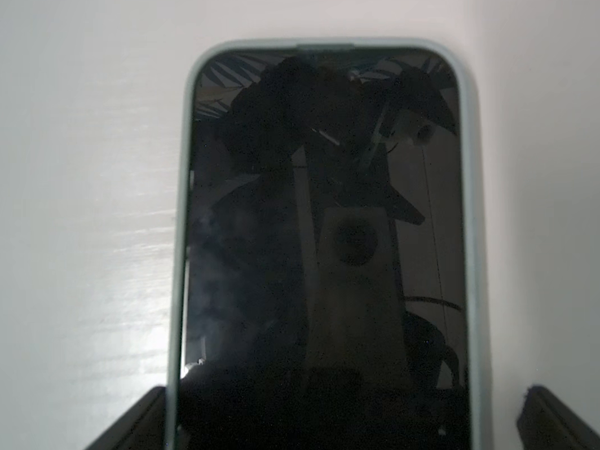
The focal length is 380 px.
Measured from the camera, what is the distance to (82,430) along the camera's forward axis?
0.372 ft

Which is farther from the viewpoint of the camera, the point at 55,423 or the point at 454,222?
the point at 55,423

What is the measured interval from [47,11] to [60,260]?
0.236ft

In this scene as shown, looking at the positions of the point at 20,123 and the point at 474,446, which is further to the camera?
the point at 20,123

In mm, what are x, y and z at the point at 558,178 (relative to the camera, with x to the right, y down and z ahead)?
(74, -12, 99)

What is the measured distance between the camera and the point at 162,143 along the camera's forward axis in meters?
0.116

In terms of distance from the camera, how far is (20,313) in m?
0.118

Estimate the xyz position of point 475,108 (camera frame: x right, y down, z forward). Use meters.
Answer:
(0.051, -0.032, 0.103)

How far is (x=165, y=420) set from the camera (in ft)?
0.330

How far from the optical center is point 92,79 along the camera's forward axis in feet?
0.393

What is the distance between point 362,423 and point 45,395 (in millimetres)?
85

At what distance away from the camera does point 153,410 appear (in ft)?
0.311

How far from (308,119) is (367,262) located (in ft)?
0.123

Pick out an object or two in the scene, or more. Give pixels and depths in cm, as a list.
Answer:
- phone (323, 208): 9.7 cm

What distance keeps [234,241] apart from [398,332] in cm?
4.6

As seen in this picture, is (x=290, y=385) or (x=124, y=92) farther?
(x=124, y=92)

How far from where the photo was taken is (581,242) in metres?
0.098

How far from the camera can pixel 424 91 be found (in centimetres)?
9.4
